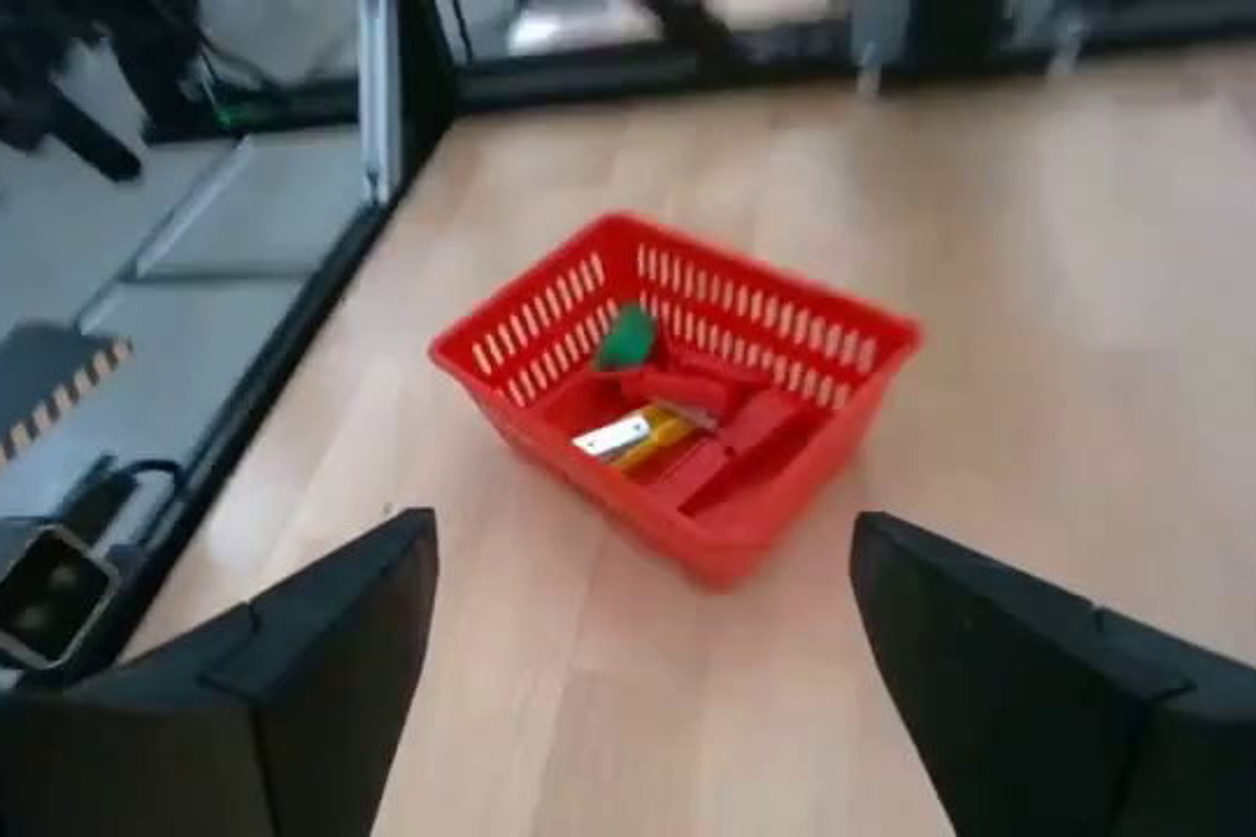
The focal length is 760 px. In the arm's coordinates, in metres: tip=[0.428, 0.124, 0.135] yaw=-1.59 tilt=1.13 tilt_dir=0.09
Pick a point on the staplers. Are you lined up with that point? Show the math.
Staplers: at (712, 442)
Spot straight below the gripper: (732, 835)
Gap right in the image ≈ 0.010 m (measured in the arm's xy plane; from this camera angle, the point appears left of the landing spot)
Gap up in the image ≈ 0.142 m
Image right, in the arm's axes = (cos(yaw), sin(yaw)) = (cos(-1.59), sin(-1.59)) = (-0.019, -1.000)
Image up, in the arm's axes = (-sin(yaw), cos(yaw)) = (1.000, -0.019)
Move = gap right * image right + gap up * image up = 0.010 * (-0.019, -1.000) + 0.142 * (1.000, -0.019) = (0.142, -0.013) m
New position = tip + move = (0.428, 0.124) + (0.142, -0.013) = (0.570, 0.111) m
Length of the move = sqrt(0.142^2 + (-0.013)^2) = 0.143 m
Lined up (within 0.02 m)? 0.143 >= 0.02, so no
